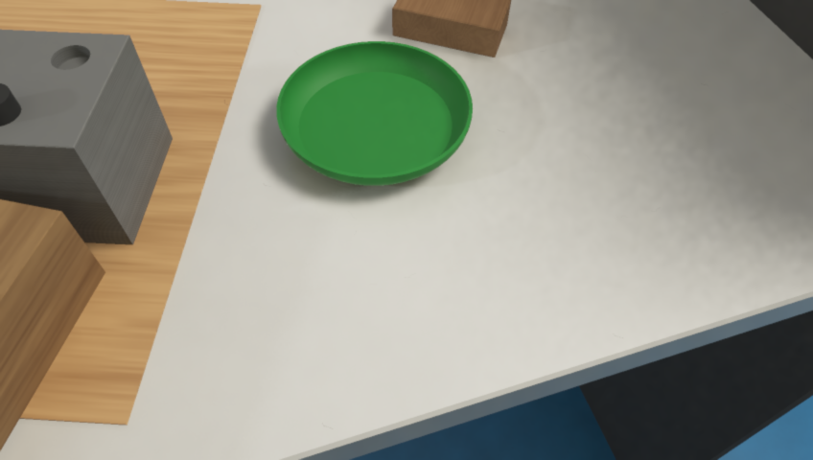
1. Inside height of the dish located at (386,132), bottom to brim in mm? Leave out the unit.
16
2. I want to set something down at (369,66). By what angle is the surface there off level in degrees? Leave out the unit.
42
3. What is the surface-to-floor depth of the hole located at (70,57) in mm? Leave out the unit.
8
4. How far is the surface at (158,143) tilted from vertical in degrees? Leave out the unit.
0
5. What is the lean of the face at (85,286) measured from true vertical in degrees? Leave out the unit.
0
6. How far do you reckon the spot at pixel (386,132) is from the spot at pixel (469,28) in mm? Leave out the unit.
103
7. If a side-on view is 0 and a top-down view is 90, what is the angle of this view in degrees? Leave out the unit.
54
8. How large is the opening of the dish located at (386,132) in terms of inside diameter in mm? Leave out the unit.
116
